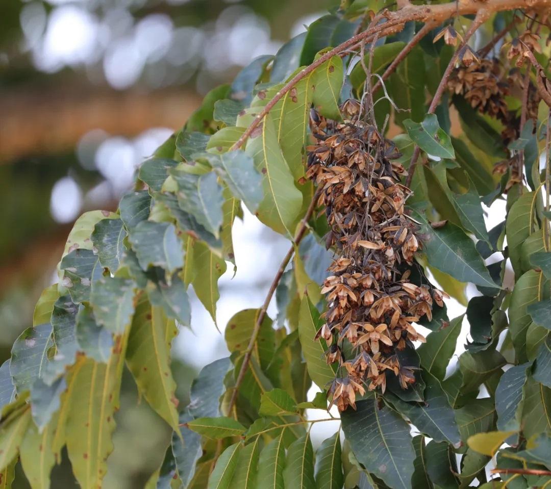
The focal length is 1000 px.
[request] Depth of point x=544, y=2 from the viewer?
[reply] The camera is 98.3 centimeters from point x=544, y=2.
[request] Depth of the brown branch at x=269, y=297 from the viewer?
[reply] The camera is 104.4 centimeters from the brown branch at x=269, y=297.
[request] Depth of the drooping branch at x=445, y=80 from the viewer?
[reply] The camera is 93.1 centimeters from the drooping branch at x=445, y=80.
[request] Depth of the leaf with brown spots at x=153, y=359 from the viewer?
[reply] The camera is 83.9 centimeters from the leaf with brown spots at x=153, y=359.
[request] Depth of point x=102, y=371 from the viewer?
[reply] The camera is 81.3 centimeters from point x=102, y=371.
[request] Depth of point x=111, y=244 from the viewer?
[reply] The camera is 86.7 centimeters from point x=111, y=244.
